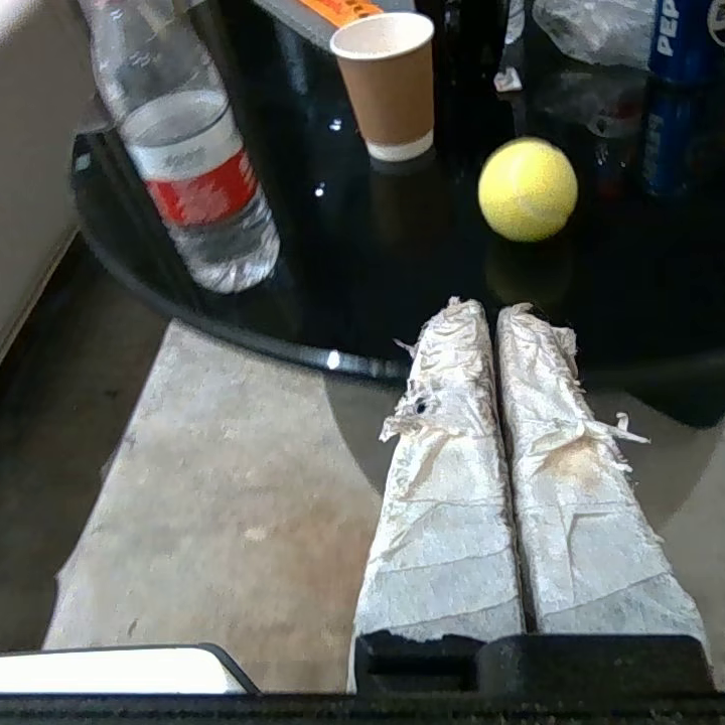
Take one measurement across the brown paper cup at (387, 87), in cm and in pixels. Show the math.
Physical span ≈ 6.9 cm
Endpoints: (345, 87), (433, 87)
Span in the image = 433 - 345 = 88 px
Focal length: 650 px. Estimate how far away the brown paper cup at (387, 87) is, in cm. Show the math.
Depth = focal length × physical span / span in the image = 650 × 6.9 / 88 = 51.0 cm
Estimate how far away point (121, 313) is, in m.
1.131
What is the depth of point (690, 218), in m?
0.455
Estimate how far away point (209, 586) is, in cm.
77.9
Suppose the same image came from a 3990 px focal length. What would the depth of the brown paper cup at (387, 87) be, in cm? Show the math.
Depth = focal length × physical span / span in the image = 3990 × 6.9 / 88 = 312.9 cm
